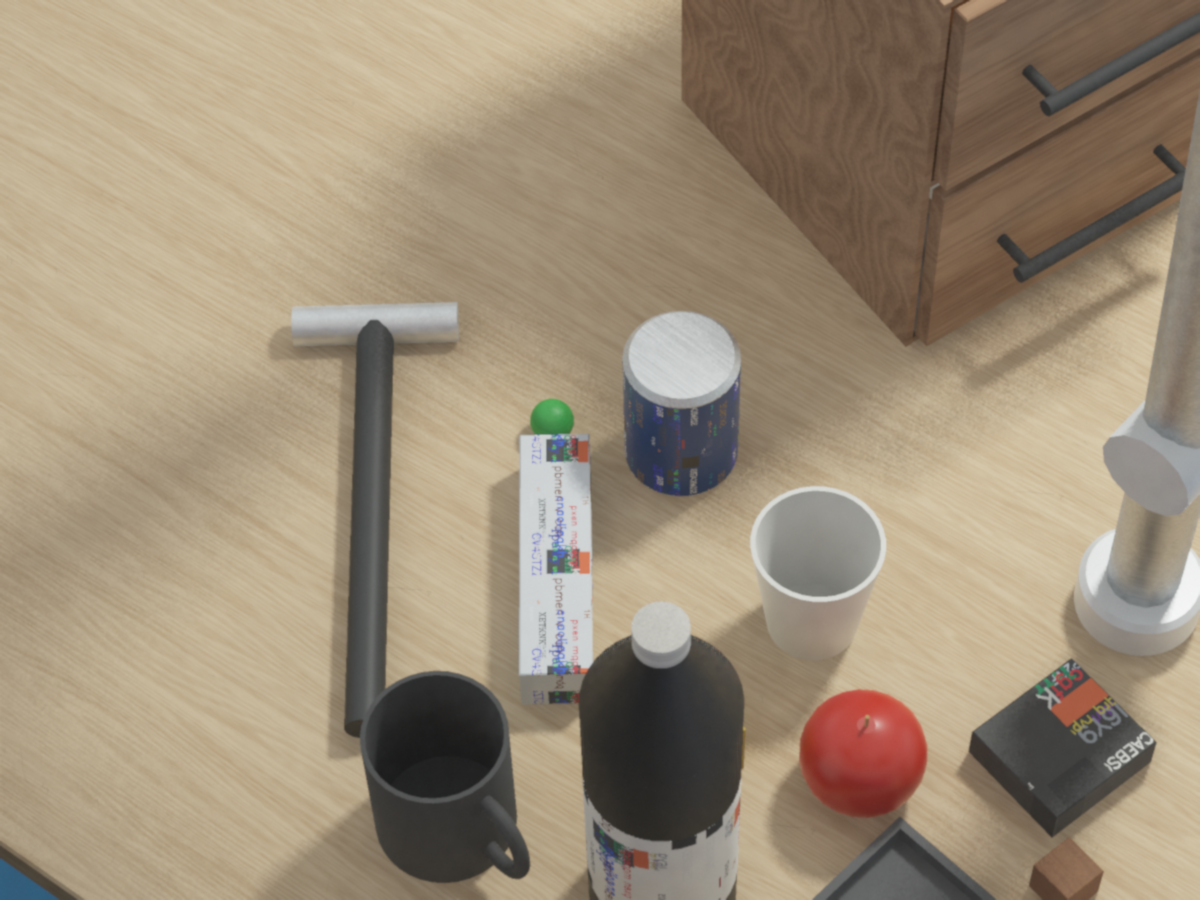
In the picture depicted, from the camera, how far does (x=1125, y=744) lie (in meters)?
1.77

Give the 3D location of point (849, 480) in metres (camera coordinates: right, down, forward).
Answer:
(0.162, 0.020, 1.909)

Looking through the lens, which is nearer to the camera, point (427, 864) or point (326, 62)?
point (427, 864)

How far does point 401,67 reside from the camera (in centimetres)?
211.3

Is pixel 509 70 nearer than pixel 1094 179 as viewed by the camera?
No

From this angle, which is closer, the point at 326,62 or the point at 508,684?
the point at 508,684

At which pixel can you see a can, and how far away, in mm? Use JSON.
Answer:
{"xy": [681, 403], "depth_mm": 1815}

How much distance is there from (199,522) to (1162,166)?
68.2 cm

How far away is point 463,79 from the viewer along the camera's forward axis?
210.5 cm

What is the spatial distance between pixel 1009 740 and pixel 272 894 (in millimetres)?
452

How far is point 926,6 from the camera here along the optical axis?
1707 mm

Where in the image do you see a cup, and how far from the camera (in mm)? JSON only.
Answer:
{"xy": [816, 563], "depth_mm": 1848}

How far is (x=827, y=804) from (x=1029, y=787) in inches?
4.77

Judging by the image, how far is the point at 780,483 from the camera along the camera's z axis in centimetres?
190.9

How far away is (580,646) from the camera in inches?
70.89

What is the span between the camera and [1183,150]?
77.64 inches

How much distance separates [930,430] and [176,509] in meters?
0.49

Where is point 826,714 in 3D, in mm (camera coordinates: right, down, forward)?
(134, 157, 1742)

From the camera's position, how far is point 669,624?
1493 millimetres
